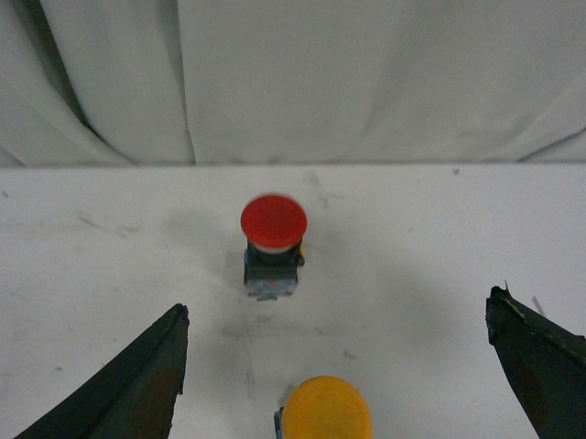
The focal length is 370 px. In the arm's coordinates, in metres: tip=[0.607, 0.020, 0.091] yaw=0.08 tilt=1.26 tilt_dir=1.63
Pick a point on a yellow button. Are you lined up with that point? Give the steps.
Yellow button: at (324, 409)
Going straight down, the gripper lands at: (300, 392)
Error right in the picture ≈ 0.010 m
Error up in the picture ≈ -0.006 m
Picture right, in the arm's axes = (cos(yaw), sin(yaw)) = (cos(0.08), sin(0.08)) = (0.997, 0.080)
Picture up, in the arm's axes = (-sin(yaw), cos(yaw)) = (-0.080, 0.997)
Move = error right × picture right + error up × picture up = 0.010 × (0.997, 0.080) + (-0.006) × (-0.080, 0.997) = (0.010, -0.005) m
Goal = tip + move = (0.607, 0.020) + (0.010, -0.005) = (0.617, 0.015) m
Length of the move = √(0.010² + (-0.005)²) = 0.011 m
Lined up (within 0.02 m)? 0.011 < 0.02, so yes
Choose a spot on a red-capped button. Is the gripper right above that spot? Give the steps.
Red-capped button: at (273, 219)
Going straight down, the gripper lands at: (300, 392)
Error right in the picture ≈ -0.016 m
Error up in the picture ≈ 0.091 m
Picture right, in the arm's axes = (cos(yaw), sin(yaw)) = (cos(0.08), sin(0.08)) = (0.997, 0.080)
Picture up, in the arm's axes = (-sin(yaw), cos(yaw)) = (-0.080, 0.997)
Move = error right × picture right + error up × picture up = -0.016 × (0.997, 0.080) + 0.091 × (-0.080, 0.997) = (-0.023, 0.089) m
Goal = tip + move = (0.607, 0.020) + (-0.023, 0.089) = (0.584, 0.109) m
Length of the move = √((-0.023)² + 0.089²) = 0.092 m
Lined up (within 0.02 m)? 0.092 ≥ 0.02, so no
